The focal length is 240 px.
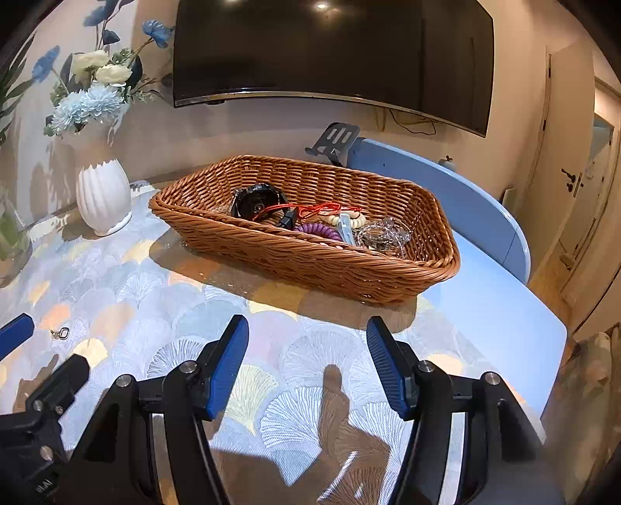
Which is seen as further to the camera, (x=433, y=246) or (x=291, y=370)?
(x=433, y=246)

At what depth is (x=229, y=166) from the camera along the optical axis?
0.310 metres

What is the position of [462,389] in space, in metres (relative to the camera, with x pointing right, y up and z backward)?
(0.055, -0.047, -0.063)

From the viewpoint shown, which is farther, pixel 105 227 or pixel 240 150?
pixel 240 150

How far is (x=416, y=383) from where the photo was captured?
0.068 meters

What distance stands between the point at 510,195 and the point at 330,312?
6.437 ft

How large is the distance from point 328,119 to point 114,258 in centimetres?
49.0

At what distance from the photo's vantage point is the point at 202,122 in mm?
359

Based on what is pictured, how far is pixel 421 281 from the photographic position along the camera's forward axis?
143 millimetres

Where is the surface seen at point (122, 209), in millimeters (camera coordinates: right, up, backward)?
(-279, 72, -268)

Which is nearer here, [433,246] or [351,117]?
[433,246]

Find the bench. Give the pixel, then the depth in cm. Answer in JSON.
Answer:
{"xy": [502, 310], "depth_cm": 19.9}

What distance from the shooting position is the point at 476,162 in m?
0.873

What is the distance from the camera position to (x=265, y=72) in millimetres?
270

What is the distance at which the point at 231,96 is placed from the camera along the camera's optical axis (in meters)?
0.273

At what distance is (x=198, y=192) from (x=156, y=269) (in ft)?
0.344

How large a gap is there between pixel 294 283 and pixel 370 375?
0.106m

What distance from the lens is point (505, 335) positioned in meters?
0.172

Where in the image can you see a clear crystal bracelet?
[381, 233]
